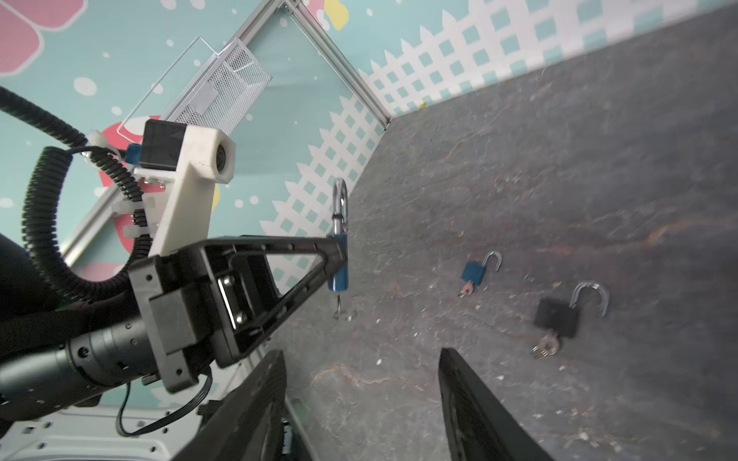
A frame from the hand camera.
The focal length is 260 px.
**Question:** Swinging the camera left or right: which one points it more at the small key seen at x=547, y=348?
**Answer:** right

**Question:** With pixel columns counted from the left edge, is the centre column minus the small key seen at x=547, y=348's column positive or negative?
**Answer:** negative

